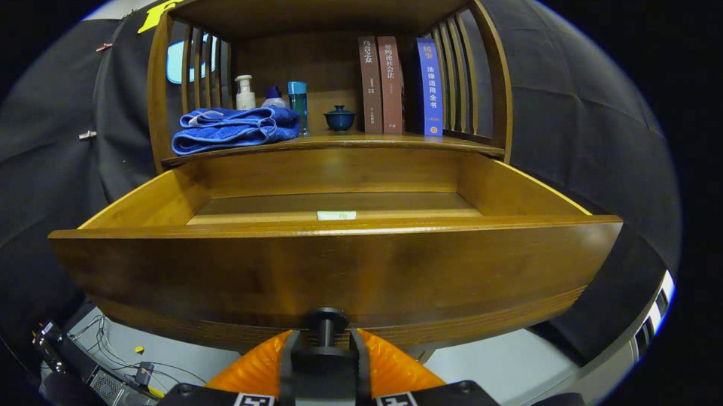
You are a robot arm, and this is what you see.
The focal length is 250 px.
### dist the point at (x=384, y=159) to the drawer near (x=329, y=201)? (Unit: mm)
About 123 millimeters.

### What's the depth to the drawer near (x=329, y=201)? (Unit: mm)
About 398 millimeters.

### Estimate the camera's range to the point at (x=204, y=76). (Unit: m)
About 0.400 meters.

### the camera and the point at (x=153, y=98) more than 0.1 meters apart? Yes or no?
Yes.

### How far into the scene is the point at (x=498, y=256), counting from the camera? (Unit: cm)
About 12.7 centimeters.

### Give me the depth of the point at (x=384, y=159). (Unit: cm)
About 40.9 centimeters.

